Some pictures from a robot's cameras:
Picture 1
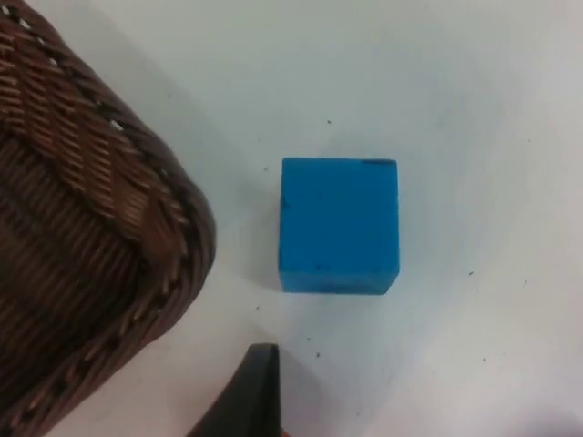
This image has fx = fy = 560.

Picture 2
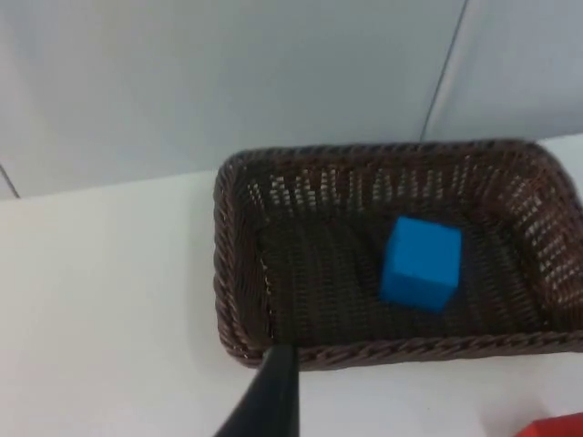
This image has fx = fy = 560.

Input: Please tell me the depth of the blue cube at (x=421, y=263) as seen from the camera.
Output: About 0.411 m
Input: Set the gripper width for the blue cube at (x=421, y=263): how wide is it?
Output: About 0.056 m
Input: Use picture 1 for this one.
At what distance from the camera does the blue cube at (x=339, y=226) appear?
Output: About 0.224 m
